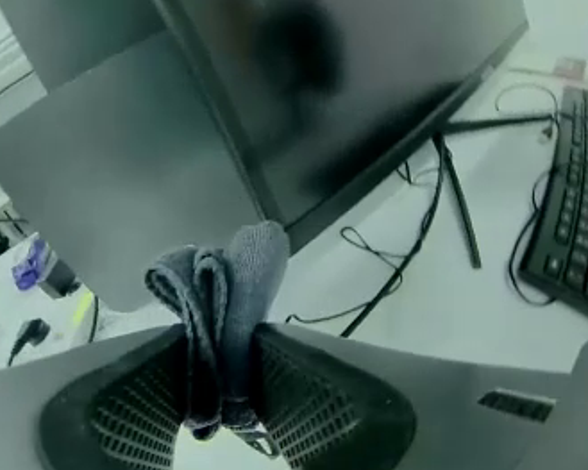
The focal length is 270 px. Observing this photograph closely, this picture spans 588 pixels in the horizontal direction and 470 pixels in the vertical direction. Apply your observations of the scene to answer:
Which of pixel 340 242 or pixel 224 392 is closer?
pixel 224 392

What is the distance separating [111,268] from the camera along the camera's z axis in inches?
9.57

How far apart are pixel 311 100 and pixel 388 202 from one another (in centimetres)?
20.9

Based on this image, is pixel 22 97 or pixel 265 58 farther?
pixel 22 97

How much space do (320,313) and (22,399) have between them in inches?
9.34

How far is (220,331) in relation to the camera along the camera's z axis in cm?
10.5

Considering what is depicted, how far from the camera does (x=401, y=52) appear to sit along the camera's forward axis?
0.598ft

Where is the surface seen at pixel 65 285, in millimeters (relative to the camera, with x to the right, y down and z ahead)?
(-369, 99, 345)

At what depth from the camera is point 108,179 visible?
18.4 cm

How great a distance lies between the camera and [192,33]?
97 millimetres

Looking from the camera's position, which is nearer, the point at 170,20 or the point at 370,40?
the point at 170,20

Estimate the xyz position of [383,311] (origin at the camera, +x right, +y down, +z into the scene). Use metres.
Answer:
(0.078, 0.067, 0.241)

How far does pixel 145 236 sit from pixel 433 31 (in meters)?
0.329

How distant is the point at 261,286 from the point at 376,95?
0.154 metres

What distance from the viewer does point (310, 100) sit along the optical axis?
149mm

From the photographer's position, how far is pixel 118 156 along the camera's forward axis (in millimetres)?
176

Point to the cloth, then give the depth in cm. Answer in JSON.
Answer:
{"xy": [222, 286], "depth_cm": 10.7}

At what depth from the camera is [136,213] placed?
214 millimetres
